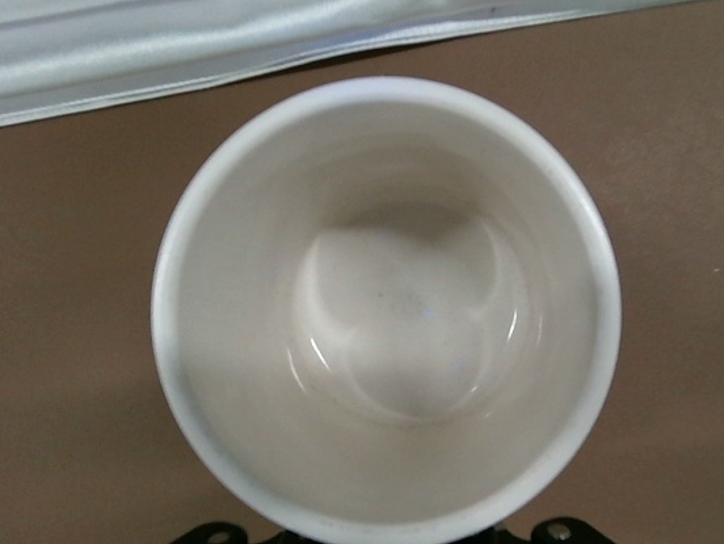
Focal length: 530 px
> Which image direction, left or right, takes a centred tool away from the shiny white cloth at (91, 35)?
right
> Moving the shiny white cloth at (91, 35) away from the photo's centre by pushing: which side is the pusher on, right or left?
right
